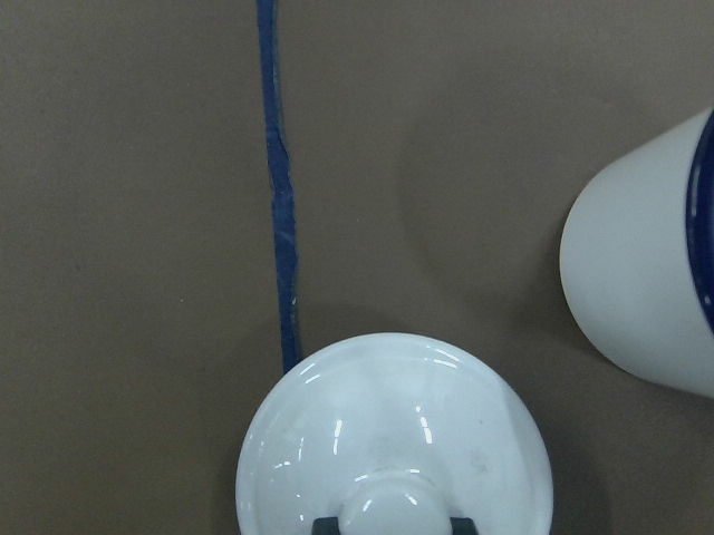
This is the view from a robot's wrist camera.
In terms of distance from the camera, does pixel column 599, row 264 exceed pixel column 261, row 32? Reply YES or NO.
NO.

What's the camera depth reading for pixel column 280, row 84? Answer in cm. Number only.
22.4

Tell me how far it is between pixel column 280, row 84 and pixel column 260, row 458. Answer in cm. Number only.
15.3

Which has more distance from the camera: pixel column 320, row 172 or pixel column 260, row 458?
pixel column 320, row 172

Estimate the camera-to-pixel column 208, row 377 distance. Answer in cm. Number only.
21.6

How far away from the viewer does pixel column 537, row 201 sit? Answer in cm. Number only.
22.0

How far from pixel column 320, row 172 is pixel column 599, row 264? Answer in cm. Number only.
11.5

